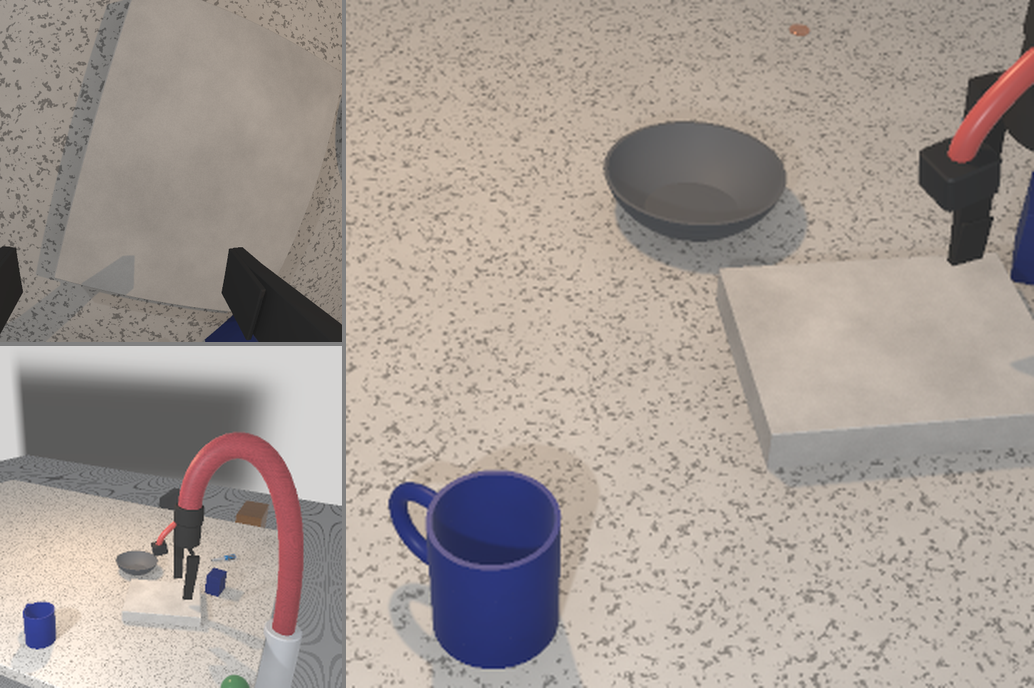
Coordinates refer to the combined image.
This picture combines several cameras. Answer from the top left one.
Question: If I drew a straight line from pixel (294, 222) to the box @ (196, 154), how long would it be? Give it in centimeters. Leave out the unit.
Answer: 9.2

Question: Estimate the camera's range to pixel (0, 82). Give it in centimeters. Leave out the unit.
Answer: 16.1

Question: Tell me the distance from the viewpoint to pixel (248, 103). Give it in centimeters. Leave out the unit.
Answer: 16.8

Question: how much farther is pixel (10, 329) compared to the box @ (196, 154)
Give it in centimeters. Leave out the unit.
Answer: 2.9

Question: Am I right that pixel (274, 219) is closer to the camera than pixel (159, 56), or not?
Answer: No

Question: How far does the camera sit from pixel (43, 94)? Give it in centimeters. Leave out the unit.
Answer: 17.0

